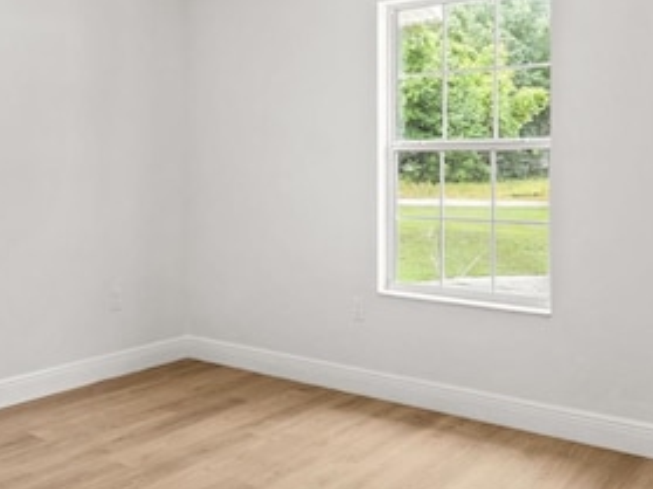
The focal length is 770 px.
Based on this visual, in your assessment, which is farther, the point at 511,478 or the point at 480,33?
the point at 480,33

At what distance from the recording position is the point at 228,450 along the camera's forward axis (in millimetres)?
3552

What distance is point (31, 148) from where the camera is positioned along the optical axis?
419cm

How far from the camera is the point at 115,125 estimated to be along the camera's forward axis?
15.3 ft

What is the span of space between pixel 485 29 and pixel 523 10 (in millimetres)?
219

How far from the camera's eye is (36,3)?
13.6 ft

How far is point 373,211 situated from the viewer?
4346mm

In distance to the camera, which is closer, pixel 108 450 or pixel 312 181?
pixel 108 450

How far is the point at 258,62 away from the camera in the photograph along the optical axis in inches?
186

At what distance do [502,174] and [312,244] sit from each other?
123cm

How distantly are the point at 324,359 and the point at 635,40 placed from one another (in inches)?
94.7

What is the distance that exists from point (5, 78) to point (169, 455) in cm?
217

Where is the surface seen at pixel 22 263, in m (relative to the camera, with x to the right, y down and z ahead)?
(-1.69, 0.10, 4.20)

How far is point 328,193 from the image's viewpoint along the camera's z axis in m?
4.51

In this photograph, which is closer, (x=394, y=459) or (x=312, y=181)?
(x=394, y=459)

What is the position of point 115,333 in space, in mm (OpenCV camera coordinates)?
(-1309, 541, 4762)

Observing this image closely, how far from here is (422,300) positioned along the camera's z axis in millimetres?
4179

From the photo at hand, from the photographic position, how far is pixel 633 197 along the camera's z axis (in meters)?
3.47

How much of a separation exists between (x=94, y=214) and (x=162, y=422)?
1385 millimetres

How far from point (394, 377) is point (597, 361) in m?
1.11

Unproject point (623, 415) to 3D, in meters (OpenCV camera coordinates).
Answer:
(1.32, 0.75, 3.58)
